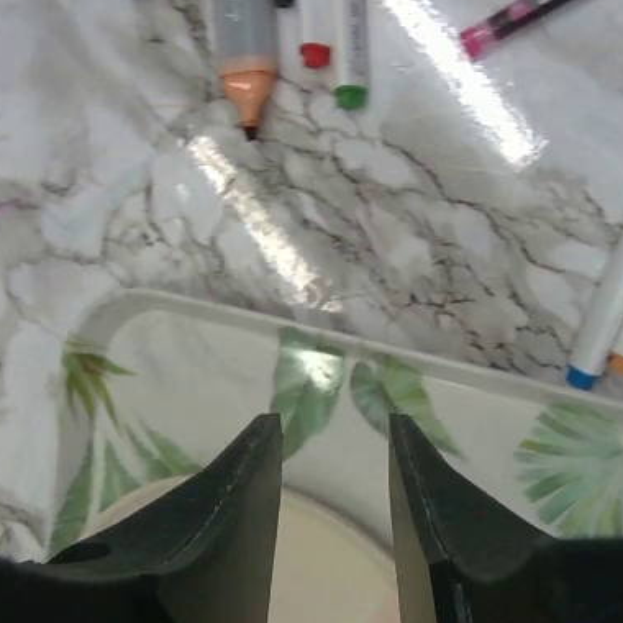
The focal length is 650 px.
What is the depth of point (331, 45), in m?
0.244
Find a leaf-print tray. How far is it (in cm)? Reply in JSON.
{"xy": [164, 372], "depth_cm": 29.3}
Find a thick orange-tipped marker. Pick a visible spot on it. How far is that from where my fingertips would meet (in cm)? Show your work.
Where the fingertips would meet: pixel (333, 429), depth ≈ 14.9 cm
Thick orange-tipped marker: pixel (245, 17), depth ≈ 24.7 cm
Forward = object depth - fingertip depth = 24.7 - 14.9 = 9.8 cm
Right of the fingertips ≈ -3.8 cm
Down from the fingertips ≈ -14.6 cm
Total distance = √(forward² + right² + down²) = √(9.8² + (-3.8)² + (-14.6)²) = 18.0 cm
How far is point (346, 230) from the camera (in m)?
0.263
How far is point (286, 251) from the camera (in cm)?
27.1
